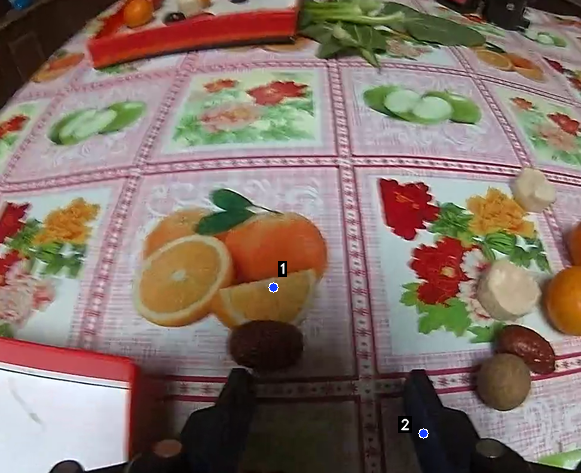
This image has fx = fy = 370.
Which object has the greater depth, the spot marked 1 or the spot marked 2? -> The spot marked 1
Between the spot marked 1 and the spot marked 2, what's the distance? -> 88 millimeters
